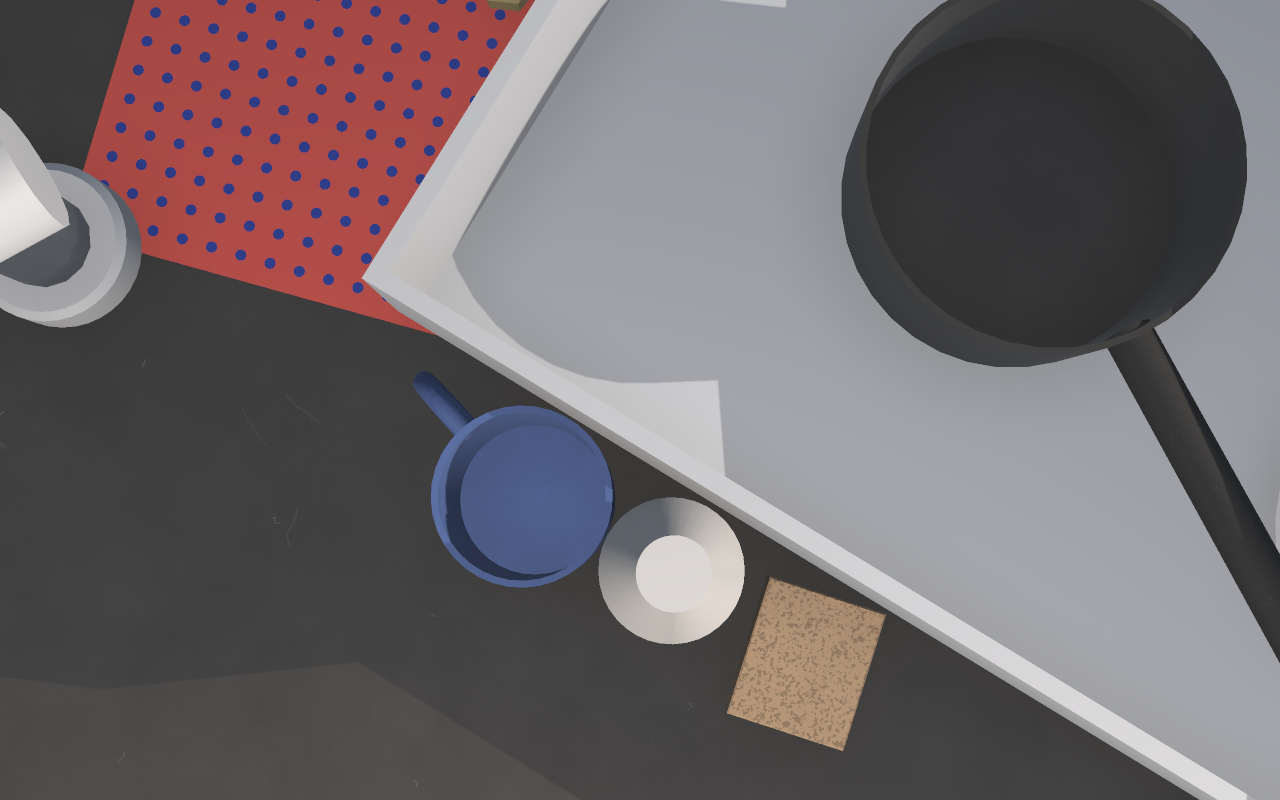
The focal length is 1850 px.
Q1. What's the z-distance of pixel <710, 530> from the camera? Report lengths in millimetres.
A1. 759

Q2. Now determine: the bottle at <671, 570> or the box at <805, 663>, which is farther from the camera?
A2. box

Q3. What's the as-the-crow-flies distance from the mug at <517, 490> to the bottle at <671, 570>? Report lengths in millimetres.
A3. 188

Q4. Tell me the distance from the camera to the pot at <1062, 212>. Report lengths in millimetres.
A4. 897

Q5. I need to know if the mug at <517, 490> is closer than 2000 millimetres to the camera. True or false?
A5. true

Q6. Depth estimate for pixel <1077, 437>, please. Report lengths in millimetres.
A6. 894

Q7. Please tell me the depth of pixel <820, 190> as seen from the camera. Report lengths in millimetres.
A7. 902

